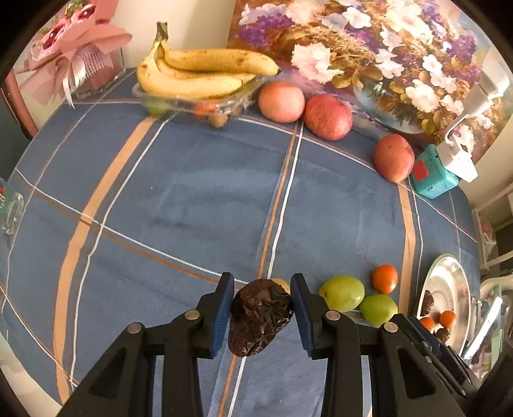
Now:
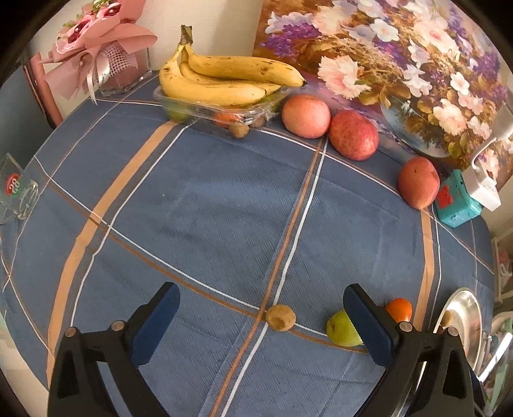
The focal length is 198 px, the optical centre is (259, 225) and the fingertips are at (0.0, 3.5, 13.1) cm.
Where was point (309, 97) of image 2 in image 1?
[284, 83]
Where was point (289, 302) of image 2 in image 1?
[282, 275]
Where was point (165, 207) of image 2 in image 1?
[154, 200]
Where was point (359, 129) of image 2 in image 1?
[333, 111]
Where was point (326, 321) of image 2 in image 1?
[318, 290]
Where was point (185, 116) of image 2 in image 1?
[164, 111]
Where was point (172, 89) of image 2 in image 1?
[150, 85]
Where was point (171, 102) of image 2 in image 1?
[149, 98]
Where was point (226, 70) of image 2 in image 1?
[203, 63]
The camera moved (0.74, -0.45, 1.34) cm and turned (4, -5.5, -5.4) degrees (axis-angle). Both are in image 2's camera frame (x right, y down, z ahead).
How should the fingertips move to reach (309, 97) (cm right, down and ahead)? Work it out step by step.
Same point in image 1: (284, 83)
Lens distortion: too large to triangulate
Estimated depth ≈ 23.0 cm
Right of the camera ≈ 7.0 cm
Down from the camera ≈ -18.1 cm
From the fingertips = (right, down, depth) - fingertips = (7.0, -18.1, 23.0) - (0.0, 3.5, 13.1) = (7.0, -21.6, 9.9) cm
Would the fingertips close on that exact spot? no
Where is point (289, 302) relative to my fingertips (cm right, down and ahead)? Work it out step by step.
Same point in image 1: (282, 275)
Lens distortion: small
With the camera's turn undone = (282, 275) rotated by (-4, 5.5, 5.4) degrees = (297, 294)
Parallax in x = 297 - 289 = 8 px, too small to triangulate
Estimated depth ≈ 17.5 cm
Right of the camera ≈ 2.9 cm
Down from the camera ≈ 7.3 cm
From the fingertips = (right, down, depth) - fingertips = (2.9, 7.3, 17.5) - (0.0, 3.5, 13.1) = (2.9, 3.8, 4.4) cm
Would the fingertips close on that exact spot? no
